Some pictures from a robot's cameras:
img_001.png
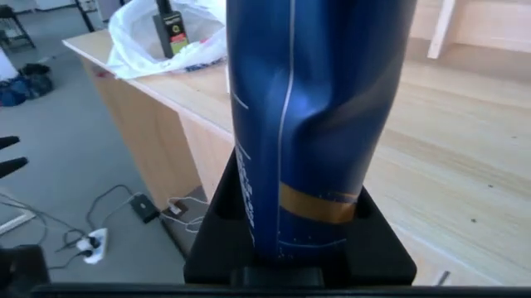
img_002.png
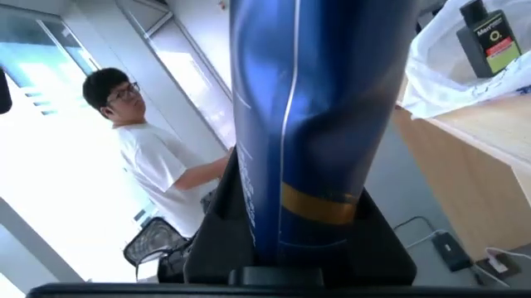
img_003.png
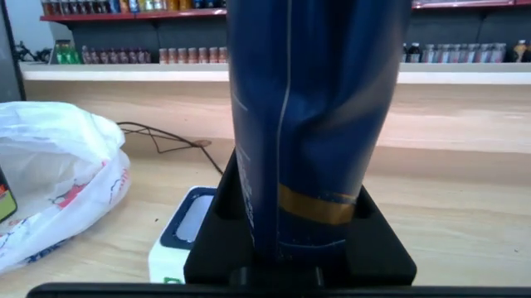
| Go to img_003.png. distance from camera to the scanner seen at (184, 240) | 268 millimetres |
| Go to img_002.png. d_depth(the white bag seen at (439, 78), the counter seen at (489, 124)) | 159 millimetres |
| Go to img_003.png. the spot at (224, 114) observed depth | 646 millimetres |
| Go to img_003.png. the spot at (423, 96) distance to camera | 521 millimetres |
